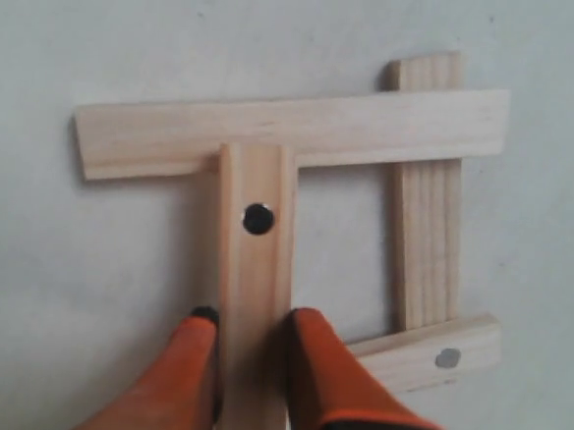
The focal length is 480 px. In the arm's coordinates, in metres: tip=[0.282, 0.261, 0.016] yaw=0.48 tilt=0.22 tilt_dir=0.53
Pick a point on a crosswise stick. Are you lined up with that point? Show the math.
Crosswise stick: at (289, 133)
Where the gripper would land: (255, 342)
Error right in the image ≈ 0.011 m
Error up in the image ≈ 0.049 m
Image right, in the arm's axes = (cos(yaw), sin(yaw)) = (cos(0.48), sin(0.48)) = (0.887, 0.462)
Image up, in the arm's axes = (-sin(yaw), cos(yaw)) = (-0.462, 0.887)
Move = error right * image right + error up * image up = 0.011 * (0.887, 0.462) + 0.049 * (-0.462, 0.887) = (-0.013, 0.049) m
Goal = tip + move = (0.282, 0.261) + (-0.013, 0.049) = (0.269, 0.310) m
Length of the move = sqrt((-0.013)^2 + 0.049^2) = 0.051 m
Lined up (within 0.02 m)? 0.051 >= 0.02, so no
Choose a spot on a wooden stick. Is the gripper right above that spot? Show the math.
Wooden stick: at (258, 244)
Where the gripper would land: (255, 342)
Error right in the image ≈ -0.001 m
Error up in the image ≈ 0.028 m
Image right, in the arm's axes = (cos(yaw), sin(yaw)) = (cos(0.48), sin(0.48)) = (0.887, 0.462)
Image up, in the arm's axes = (-sin(yaw), cos(yaw)) = (-0.462, 0.887)
Move = error right * image right + error up * image up = -0.001 * (0.887, 0.462) + 0.028 * (-0.462, 0.887) = (-0.014, 0.024) m
Goal = tip + move = (0.282, 0.261) + (-0.014, 0.024) = (0.268, 0.285) m
Length of the move = sqrt((-0.014)^2 + 0.024^2) = 0.028 m
Lined up (within 0.02 m)? 0.028 >= 0.02, so no
